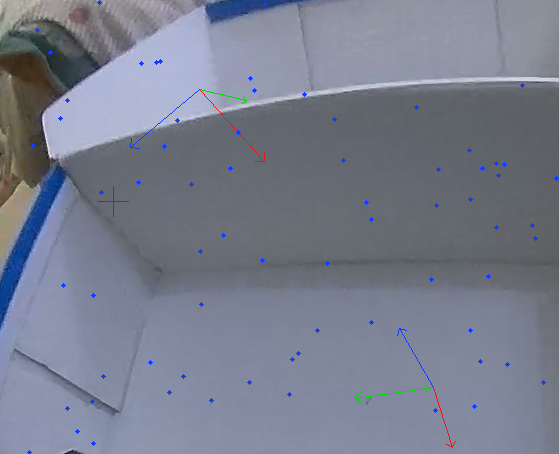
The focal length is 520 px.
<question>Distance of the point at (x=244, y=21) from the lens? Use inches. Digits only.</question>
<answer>17.7</answer>
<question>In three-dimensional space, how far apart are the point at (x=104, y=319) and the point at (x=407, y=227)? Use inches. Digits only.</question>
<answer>7.6</answer>
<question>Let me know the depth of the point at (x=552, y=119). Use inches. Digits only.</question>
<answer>7.6</answer>
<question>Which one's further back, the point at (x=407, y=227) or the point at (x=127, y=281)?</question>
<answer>point at (x=127, y=281)</answer>
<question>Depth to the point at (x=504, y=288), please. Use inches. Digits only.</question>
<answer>10.3</answer>
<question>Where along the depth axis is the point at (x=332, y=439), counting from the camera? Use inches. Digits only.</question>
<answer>9.6</answer>
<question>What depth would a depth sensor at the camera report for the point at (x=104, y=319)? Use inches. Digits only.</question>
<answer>12.2</answer>
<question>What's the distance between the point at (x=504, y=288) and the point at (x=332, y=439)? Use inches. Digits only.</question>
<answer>4.9</answer>
